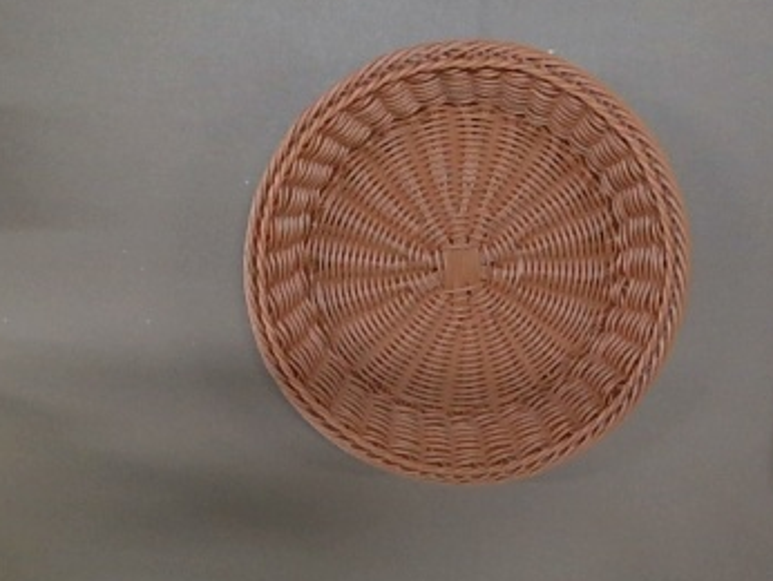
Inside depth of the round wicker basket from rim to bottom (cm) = 5
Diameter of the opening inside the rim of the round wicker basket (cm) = 27
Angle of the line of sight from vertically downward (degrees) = 8
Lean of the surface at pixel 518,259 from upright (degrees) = 88
